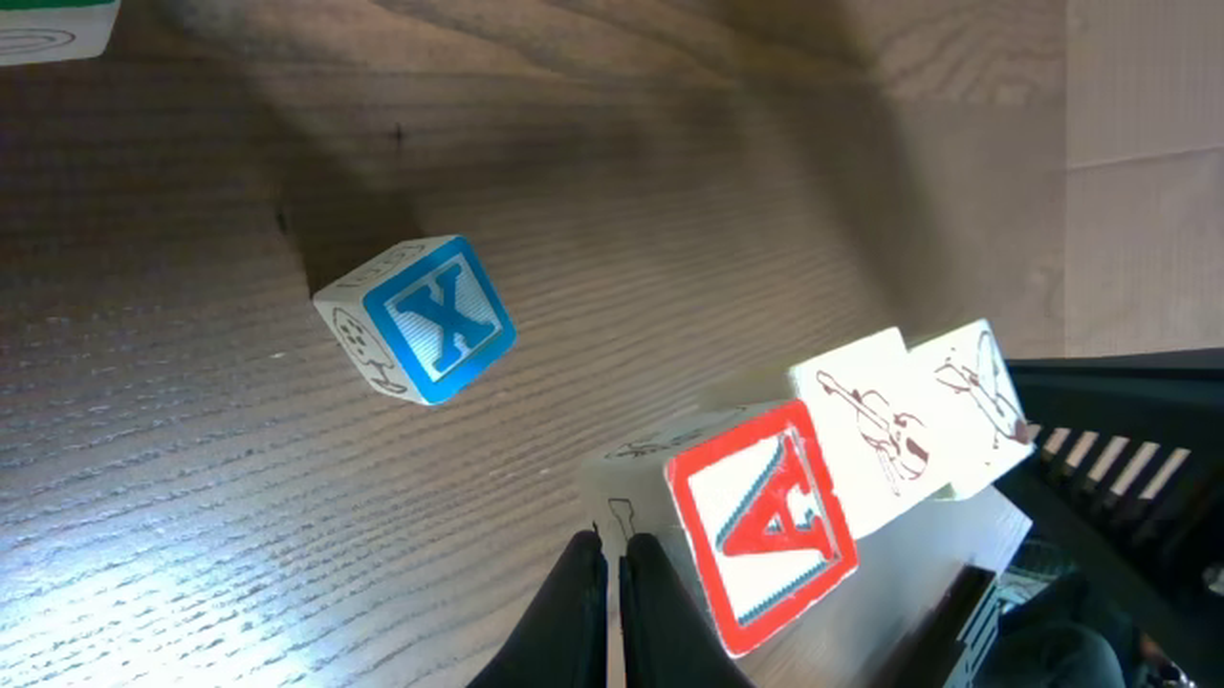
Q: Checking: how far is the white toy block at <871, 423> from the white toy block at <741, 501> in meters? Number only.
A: 0.047
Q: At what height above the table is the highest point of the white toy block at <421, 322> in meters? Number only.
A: 0.031
